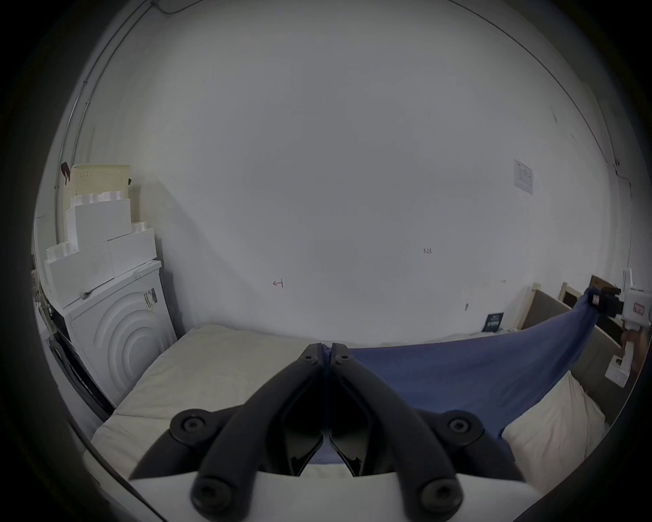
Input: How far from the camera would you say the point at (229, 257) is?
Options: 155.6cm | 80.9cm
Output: 80.9cm
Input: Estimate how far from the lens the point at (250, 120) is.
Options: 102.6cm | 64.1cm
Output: 64.1cm
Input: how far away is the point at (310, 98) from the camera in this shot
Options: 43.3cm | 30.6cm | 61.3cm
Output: 61.3cm
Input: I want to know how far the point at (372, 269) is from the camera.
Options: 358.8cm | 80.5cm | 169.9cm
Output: 80.5cm
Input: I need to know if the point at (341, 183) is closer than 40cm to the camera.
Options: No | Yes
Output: No
